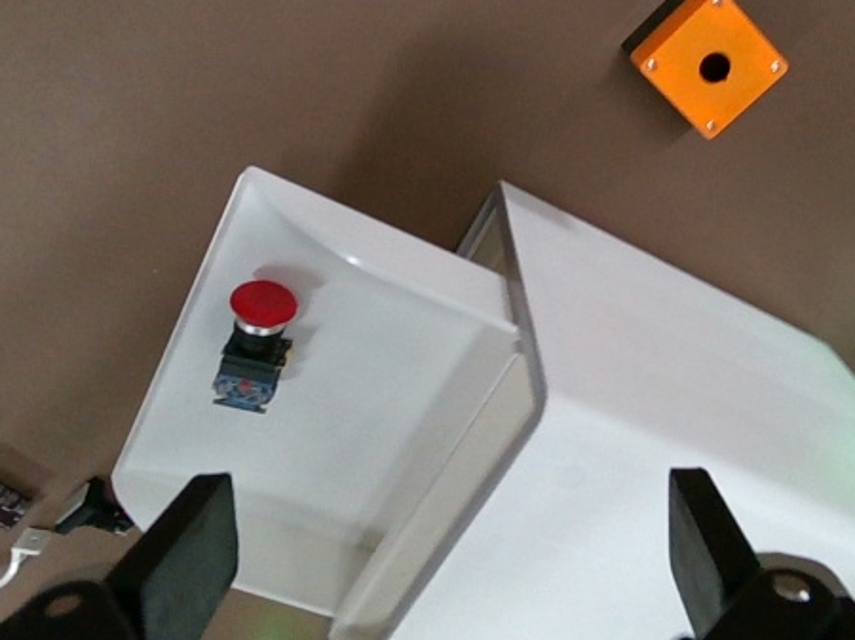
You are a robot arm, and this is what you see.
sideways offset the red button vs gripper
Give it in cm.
Left: 12.3 cm
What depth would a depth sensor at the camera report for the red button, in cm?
Around 42.7 cm
